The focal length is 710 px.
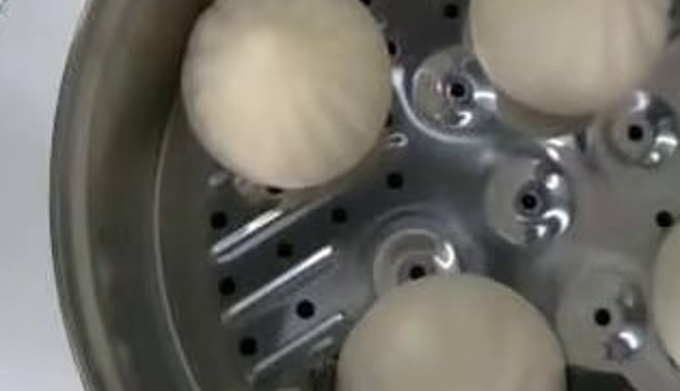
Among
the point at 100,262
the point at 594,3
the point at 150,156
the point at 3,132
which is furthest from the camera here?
the point at 3,132

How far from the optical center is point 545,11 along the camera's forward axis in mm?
237

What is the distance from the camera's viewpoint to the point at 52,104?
0.449 metres

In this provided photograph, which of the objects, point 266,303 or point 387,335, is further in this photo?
point 266,303

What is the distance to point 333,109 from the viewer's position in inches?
9.55

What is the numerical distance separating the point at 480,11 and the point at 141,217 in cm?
14.2

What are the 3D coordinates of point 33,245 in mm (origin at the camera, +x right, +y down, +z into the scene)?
(-177, 29, 433)

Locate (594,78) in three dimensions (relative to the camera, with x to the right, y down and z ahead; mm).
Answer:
(90, -41, 241)

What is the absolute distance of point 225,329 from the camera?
0.863ft

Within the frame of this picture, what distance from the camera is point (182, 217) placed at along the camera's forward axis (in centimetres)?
26.9

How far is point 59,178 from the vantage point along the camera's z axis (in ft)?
0.669

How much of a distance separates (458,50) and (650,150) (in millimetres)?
85

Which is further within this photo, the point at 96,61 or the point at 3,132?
the point at 3,132

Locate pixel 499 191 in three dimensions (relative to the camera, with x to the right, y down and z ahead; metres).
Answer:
(0.062, -0.002, 0.266)

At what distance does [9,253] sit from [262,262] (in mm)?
232

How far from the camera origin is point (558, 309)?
0.258 metres

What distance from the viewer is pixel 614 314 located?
25.5 cm

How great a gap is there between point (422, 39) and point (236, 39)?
0.079m

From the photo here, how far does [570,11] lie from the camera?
0.234 m

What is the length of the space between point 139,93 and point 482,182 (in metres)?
0.126

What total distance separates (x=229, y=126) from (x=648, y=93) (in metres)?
0.161

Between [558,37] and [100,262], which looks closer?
[100,262]

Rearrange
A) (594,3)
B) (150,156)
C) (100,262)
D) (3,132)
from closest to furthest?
1. (100,262)
2. (594,3)
3. (150,156)
4. (3,132)
